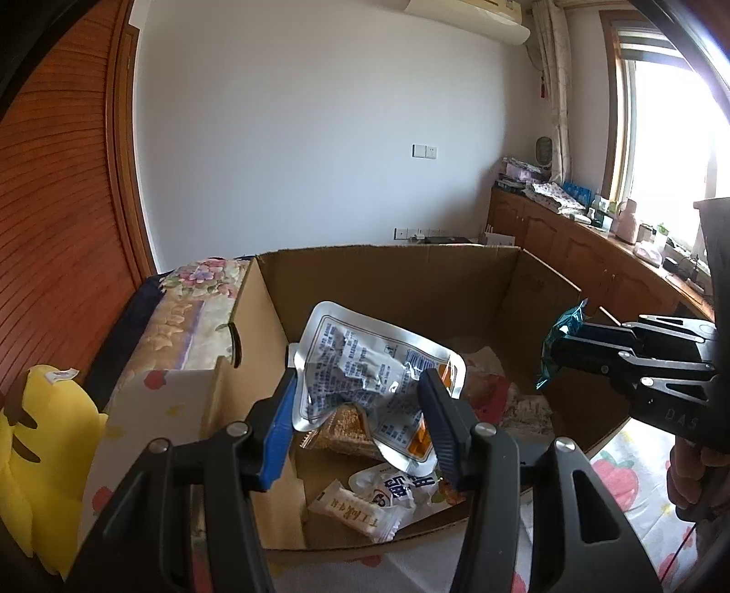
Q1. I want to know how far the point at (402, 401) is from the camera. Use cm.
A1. 11.1 cm

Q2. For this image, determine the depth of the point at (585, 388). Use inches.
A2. 7.8 in

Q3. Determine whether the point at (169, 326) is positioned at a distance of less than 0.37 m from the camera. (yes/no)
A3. no

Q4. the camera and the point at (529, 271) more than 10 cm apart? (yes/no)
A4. yes

